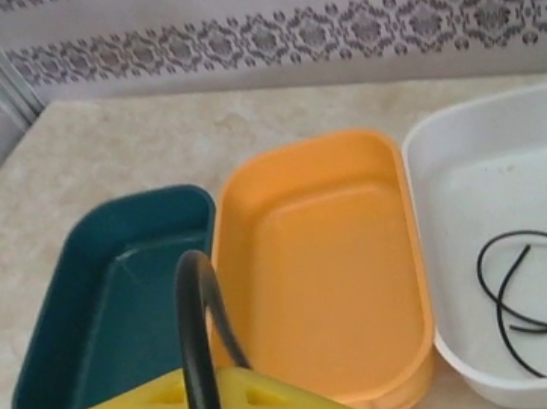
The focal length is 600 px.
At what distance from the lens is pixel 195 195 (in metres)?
0.557

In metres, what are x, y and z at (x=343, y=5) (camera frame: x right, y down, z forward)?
(0.070, -0.201, 0.600)

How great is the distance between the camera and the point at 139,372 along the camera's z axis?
1.710 ft

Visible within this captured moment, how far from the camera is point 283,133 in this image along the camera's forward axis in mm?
665

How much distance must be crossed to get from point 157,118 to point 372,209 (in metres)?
0.349

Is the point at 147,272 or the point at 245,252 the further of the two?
the point at 147,272

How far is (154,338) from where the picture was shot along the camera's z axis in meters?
0.538

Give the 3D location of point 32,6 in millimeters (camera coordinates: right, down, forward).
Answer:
(-319, -263, 746)

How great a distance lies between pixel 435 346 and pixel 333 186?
21.3 centimetres

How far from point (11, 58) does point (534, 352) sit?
2.560 ft

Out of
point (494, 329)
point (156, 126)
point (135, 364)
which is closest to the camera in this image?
point (494, 329)

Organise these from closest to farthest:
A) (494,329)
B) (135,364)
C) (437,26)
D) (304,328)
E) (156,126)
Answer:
(494,329) < (304,328) < (135,364) < (437,26) < (156,126)

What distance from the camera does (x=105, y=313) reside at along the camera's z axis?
1.899 ft

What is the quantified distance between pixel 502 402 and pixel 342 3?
1.289ft

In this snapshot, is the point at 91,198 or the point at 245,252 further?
the point at 91,198

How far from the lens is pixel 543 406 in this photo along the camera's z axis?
0.388 m

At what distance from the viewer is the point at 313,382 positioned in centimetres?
46.3

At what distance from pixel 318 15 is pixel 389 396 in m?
0.398

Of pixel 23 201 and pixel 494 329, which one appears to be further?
pixel 23 201

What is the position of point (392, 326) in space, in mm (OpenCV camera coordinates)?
(89, 92, 468)

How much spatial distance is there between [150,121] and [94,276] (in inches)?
10.25

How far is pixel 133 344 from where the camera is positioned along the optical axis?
544 millimetres

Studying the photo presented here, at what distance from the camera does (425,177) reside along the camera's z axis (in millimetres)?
530
